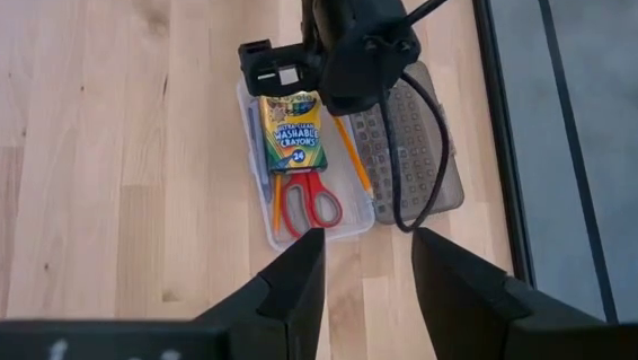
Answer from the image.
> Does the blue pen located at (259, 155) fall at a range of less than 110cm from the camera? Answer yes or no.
Yes
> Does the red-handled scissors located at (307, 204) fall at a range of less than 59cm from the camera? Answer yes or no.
Yes
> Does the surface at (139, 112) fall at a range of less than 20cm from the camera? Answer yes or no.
No
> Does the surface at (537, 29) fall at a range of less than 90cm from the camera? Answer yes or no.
No
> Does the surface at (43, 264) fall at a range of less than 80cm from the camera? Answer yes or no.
Yes
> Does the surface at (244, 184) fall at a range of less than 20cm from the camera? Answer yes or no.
No
